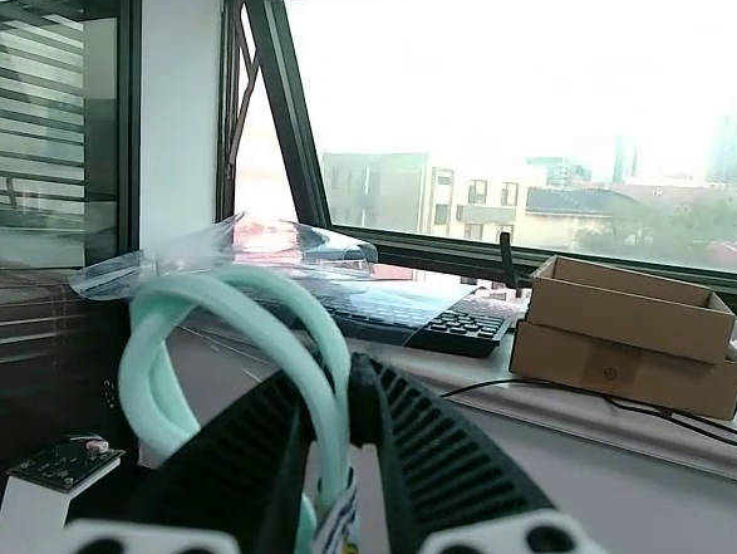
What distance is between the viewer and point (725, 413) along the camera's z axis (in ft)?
1.70

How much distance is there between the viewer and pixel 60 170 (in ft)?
2.73

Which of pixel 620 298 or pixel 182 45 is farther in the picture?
pixel 182 45

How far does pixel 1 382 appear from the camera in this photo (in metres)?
0.80

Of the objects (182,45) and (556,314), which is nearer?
(556,314)

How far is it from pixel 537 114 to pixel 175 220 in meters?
0.65

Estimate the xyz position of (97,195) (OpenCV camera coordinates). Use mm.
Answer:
(-412, -124, 879)

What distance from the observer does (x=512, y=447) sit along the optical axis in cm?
58.5

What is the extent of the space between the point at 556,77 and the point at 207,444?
0.96m

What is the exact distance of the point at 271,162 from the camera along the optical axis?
1.16 metres

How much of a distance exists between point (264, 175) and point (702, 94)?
30.75 inches

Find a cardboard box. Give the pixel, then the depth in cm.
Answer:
[629, 328], 53.1 cm

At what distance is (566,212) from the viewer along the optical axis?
0.97 metres

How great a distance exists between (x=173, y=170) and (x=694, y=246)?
0.87m

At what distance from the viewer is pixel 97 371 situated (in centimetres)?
92.1

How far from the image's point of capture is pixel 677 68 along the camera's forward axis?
844 mm

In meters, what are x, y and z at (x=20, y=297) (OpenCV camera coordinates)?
(-0.485, 0.028, 0.810)

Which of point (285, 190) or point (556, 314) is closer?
point (556, 314)
